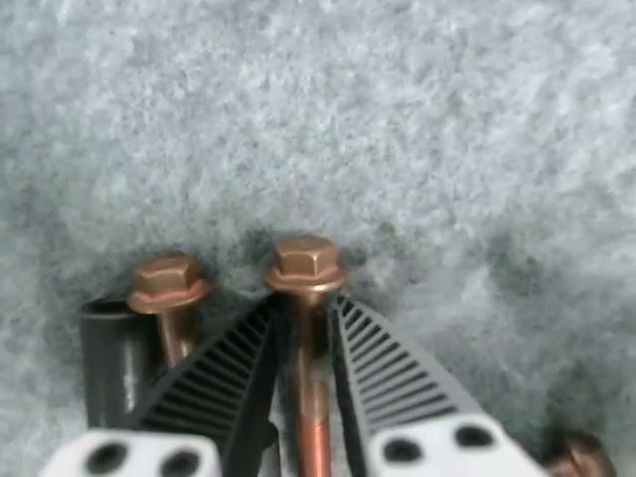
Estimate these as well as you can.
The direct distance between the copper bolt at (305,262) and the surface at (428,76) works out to 5 centimeters.
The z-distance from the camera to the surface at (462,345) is 12 centimeters.
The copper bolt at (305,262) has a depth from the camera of 10 centimeters.
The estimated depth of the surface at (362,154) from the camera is 11 centimeters.
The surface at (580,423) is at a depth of 12 centimeters.
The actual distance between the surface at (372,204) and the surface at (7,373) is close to 11 centimeters.
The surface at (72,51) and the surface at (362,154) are 7 centimeters apart.
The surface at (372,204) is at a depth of 11 centimeters.
